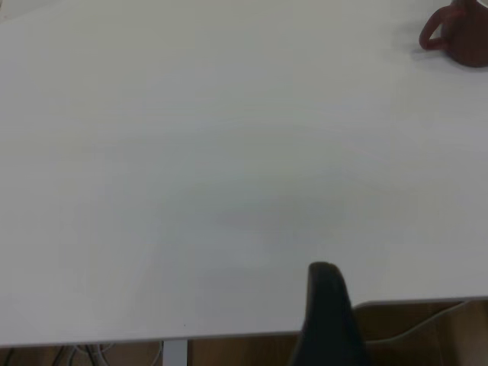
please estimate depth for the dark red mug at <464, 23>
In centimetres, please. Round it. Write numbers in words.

fifty-three centimetres

